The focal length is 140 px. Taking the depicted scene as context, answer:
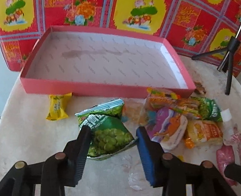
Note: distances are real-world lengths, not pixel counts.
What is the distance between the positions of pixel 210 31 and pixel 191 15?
8.6 cm

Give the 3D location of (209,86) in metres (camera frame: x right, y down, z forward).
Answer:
(0.224, -0.027, 0.297)

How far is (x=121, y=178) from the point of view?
13.9cm

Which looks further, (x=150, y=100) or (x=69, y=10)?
(x=69, y=10)

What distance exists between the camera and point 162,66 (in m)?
0.289

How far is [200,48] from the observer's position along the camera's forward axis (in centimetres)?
34.5

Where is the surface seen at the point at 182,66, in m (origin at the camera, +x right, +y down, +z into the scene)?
(0.127, -0.064, 0.258)

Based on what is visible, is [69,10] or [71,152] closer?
[71,152]

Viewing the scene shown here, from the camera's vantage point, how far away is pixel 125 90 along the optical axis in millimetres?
190

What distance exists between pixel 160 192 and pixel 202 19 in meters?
0.380

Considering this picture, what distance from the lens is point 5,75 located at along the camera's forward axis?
339 millimetres

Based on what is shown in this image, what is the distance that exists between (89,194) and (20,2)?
369mm

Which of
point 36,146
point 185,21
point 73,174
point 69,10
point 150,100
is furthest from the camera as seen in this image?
point 185,21

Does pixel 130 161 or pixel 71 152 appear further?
pixel 130 161

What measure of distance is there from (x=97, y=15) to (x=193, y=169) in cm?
30.6

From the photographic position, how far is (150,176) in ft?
0.249

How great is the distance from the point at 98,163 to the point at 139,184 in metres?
0.054

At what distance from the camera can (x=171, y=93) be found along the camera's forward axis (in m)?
0.186

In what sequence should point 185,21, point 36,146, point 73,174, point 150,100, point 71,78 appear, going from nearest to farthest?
point 73,174
point 36,146
point 150,100
point 71,78
point 185,21

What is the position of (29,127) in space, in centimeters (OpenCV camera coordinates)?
(-11.5, 3.8, 14.7)

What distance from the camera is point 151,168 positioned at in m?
0.076

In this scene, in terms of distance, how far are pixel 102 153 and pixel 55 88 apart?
11.3 centimetres

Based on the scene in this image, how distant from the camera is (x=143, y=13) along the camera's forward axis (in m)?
0.265
